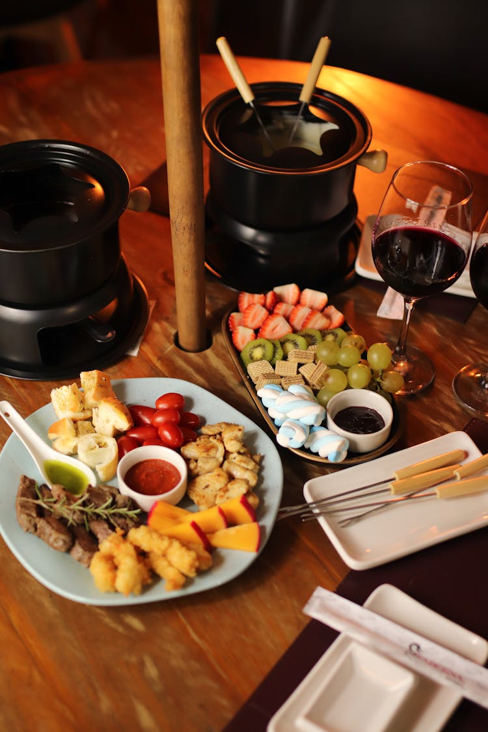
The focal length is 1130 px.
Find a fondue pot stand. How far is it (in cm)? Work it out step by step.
Pixel: (284, 187)
Opposite edges: (274, 284), (292, 83)
Span in the image = √((292 − 274)² + (284 − 83)²) = 202 px
Actual span ≈ 19.6 cm
Depth = focal length × actual span / span in the image = 1130 × 19.6 / 202 = 109.6 cm
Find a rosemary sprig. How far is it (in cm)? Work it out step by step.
Pixel: (83, 508)
Opposite edges: (22, 499), (137, 515)
Span in the image = √((137 − 22)² + (515 − 499)²) = 116 px
Actual span ≈ 9.4 cm
Depth = focal length × actual span / span in the image = 1130 × 9.4 / 116 = 91.6 cm
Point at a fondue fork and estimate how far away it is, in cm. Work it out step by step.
Pixel: (394, 479)
Opposite edges: (277, 516), (464, 454)
Span in the image = √((464 − 277)² + (516 − 454)²) = 197 px
Actual span ≈ 16.6 cm
Depth = focal length × actual span / span in the image = 1130 × 16.6 / 197 = 95.2 cm
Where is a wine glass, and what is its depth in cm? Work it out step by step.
Pixel: (421, 248)
Opposite edges: (405, 393), (431, 162)
Span in the image = √((431 − 405)² + (393 − 162)²) = 232 px
Actual span ≈ 20.1 cm
Depth = focal length × actual span / span in the image = 1130 × 20.1 / 232 = 97.9 cm
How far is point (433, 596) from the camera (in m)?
0.889
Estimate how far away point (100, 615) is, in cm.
88.0
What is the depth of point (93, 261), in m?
0.995
